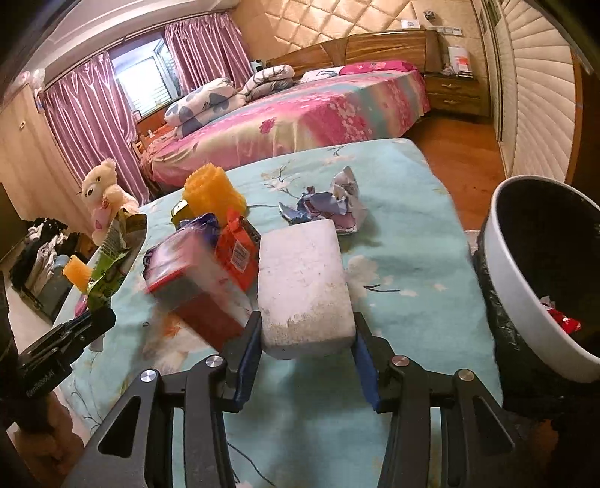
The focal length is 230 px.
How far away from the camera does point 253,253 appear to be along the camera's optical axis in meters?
0.182

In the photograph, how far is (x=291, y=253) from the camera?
0.124 m

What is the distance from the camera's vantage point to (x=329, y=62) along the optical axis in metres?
1.763

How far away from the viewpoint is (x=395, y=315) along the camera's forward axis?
133mm

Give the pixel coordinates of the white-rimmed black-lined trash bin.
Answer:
(540,273)

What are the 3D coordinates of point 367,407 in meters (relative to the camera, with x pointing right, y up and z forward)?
(0.033, -0.077, 0.102)

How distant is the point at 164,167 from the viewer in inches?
48.76

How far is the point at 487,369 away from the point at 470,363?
0.012m

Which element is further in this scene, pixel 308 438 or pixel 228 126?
pixel 228 126

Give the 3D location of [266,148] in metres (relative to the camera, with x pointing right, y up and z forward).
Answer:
(-0.120, 0.346, 0.654)

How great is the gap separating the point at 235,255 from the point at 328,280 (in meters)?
0.088

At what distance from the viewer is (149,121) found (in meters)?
1.702

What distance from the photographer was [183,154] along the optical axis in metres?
1.032

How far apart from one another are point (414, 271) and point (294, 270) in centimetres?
8.7

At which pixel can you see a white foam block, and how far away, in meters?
(304, 285), 0.111 meters

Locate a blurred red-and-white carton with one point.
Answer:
(194, 282)

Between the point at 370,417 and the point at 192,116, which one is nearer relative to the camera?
the point at 370,417

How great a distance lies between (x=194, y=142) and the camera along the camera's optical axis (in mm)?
969

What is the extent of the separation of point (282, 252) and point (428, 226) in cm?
12.3

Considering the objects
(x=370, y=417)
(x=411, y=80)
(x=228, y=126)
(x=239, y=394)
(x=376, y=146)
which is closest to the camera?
(x=239, y=394)
